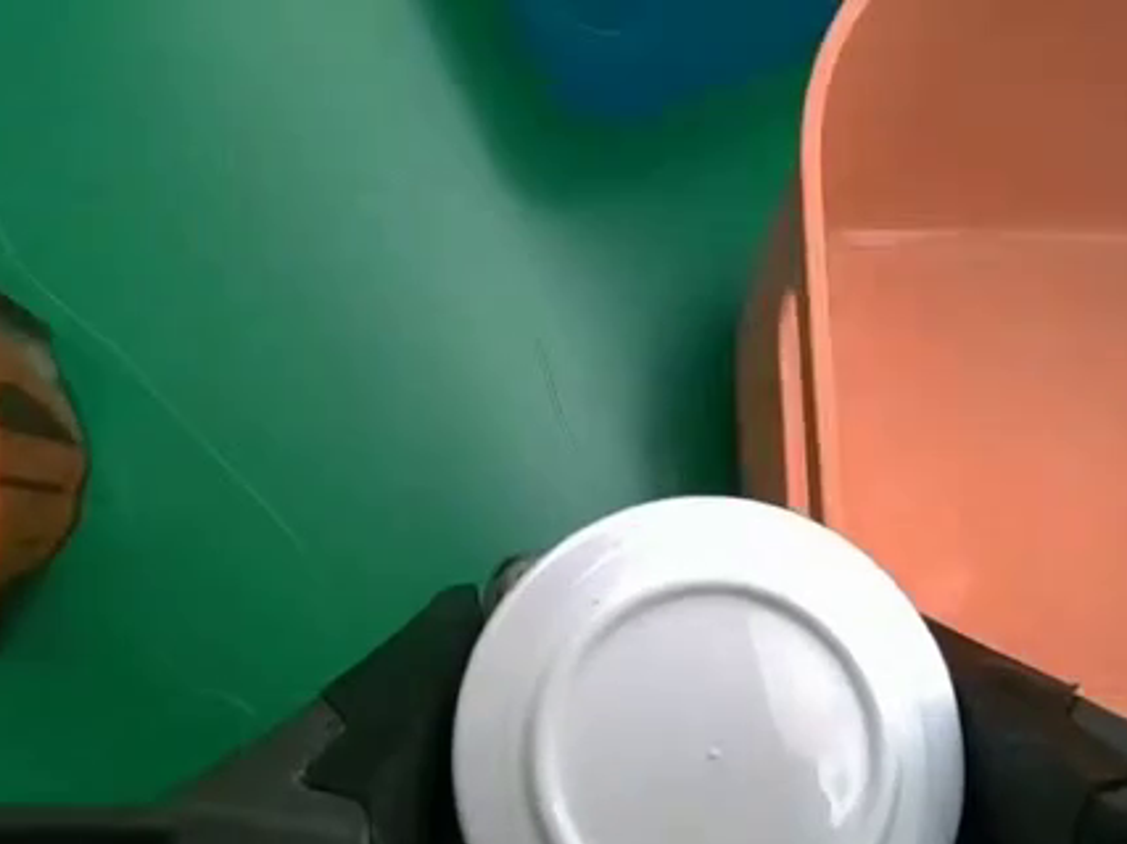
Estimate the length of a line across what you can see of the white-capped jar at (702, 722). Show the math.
Real span ≈ 4.5 cm
Endpoints: (455, 722), (959, 722)
Apparent span = 959 - 455 = 504 px
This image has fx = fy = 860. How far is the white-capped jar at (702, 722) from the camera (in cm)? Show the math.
Distance from the camera = focal length × real span / apparent span = 860 × 4.5 / 504 = 7.7 cm
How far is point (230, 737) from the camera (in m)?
0.18
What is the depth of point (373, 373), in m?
0.19
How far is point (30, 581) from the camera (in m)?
0.18
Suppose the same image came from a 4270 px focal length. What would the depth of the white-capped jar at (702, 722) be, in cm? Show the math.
Distance from the camera = focal length × real span / apparent span = 4270 × 4.5 / 504 = 38.1 cm
